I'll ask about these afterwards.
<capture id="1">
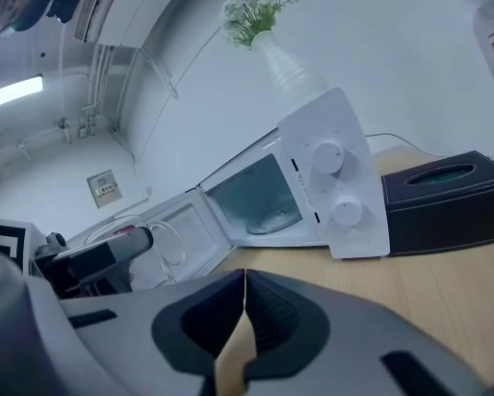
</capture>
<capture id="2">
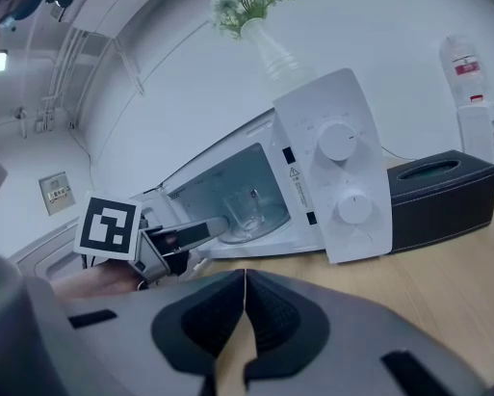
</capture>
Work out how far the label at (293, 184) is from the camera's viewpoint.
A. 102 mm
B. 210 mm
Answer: B
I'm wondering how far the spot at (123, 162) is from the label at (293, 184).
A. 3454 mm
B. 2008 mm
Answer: B
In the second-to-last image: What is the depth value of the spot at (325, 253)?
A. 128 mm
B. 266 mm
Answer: B
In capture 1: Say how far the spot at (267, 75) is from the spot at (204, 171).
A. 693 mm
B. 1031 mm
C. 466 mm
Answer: B
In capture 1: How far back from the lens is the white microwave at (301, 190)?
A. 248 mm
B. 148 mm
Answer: A
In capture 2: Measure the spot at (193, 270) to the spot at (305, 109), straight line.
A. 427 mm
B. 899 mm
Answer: A
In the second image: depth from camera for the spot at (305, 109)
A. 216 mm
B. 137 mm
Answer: B
